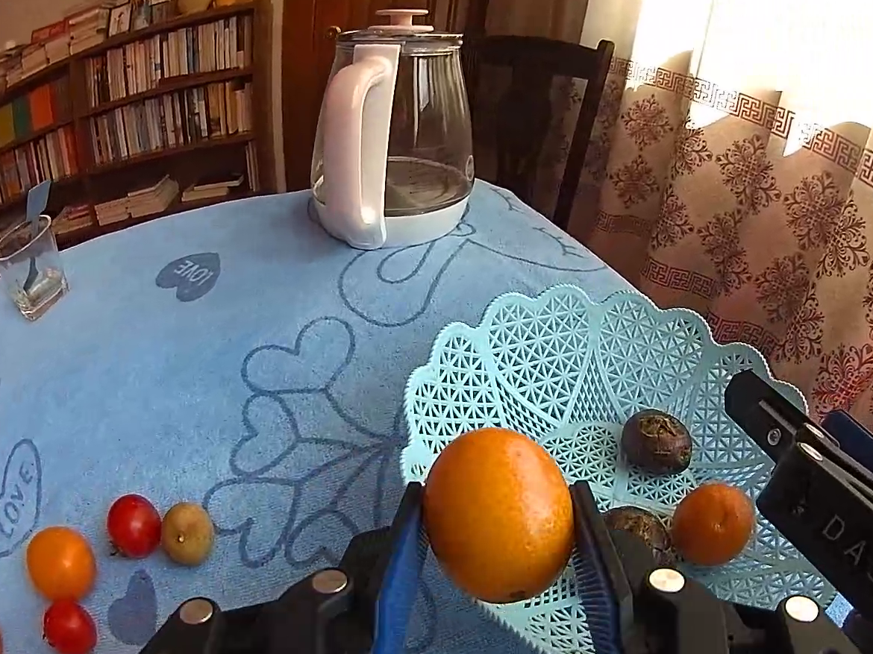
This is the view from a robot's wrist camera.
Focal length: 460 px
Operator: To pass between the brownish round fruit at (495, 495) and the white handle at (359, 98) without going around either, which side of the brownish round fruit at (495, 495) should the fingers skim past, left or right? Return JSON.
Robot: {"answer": "left"}
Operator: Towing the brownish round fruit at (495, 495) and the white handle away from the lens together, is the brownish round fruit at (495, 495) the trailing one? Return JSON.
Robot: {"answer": "yes"}
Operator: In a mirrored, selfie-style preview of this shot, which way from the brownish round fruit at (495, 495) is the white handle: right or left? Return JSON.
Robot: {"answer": "right"}
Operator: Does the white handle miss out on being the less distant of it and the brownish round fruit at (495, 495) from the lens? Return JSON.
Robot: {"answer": "yes"}
